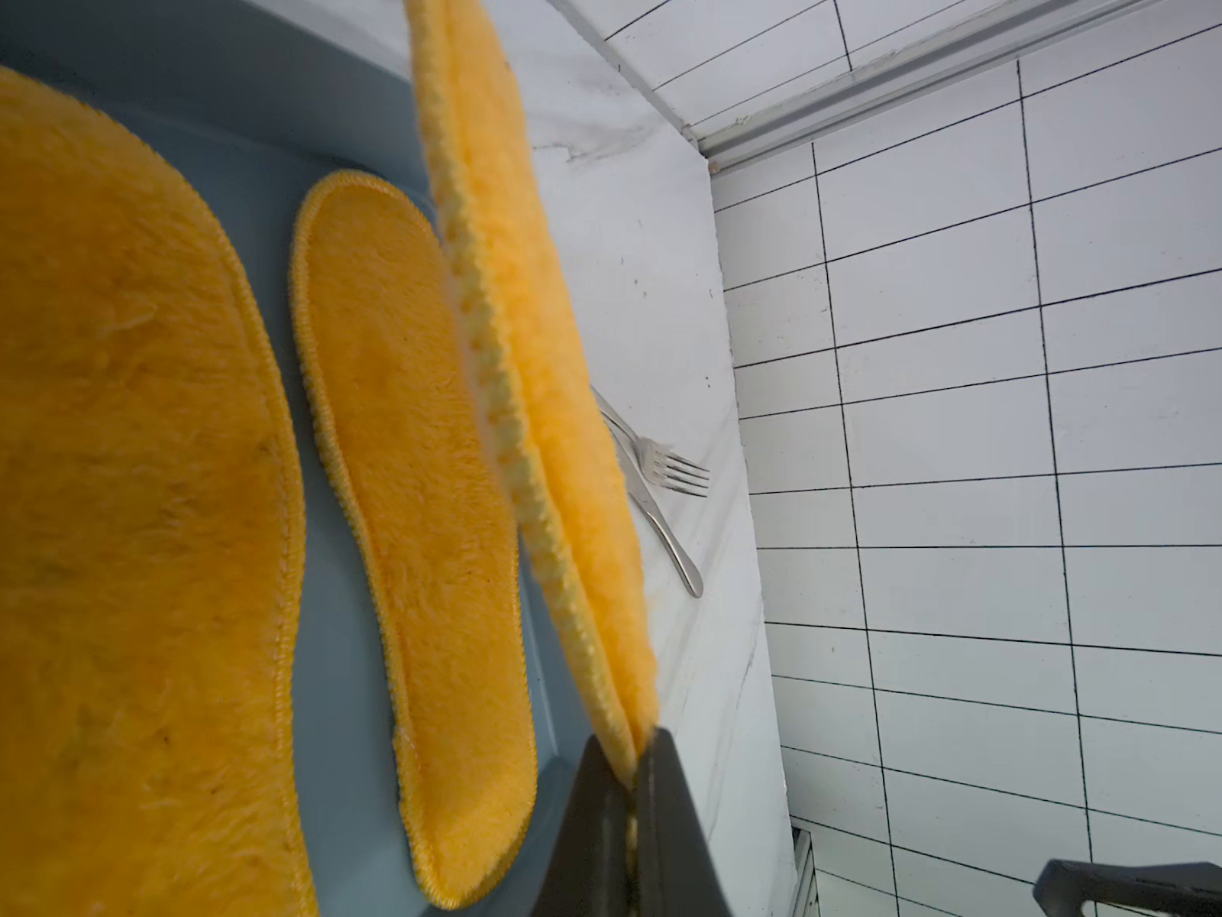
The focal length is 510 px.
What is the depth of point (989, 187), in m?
0.46
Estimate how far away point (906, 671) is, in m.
0.53
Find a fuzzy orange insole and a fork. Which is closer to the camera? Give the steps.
Fuzzy orange insole: at (415, 482), depth ≈ 16.8 cm
Fork: at (665, 466), depth ≈ 36.3 cm
Compare the depths: 16.8 < 36.3
Answer: fuzzy orange insole
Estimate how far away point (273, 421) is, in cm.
12.5
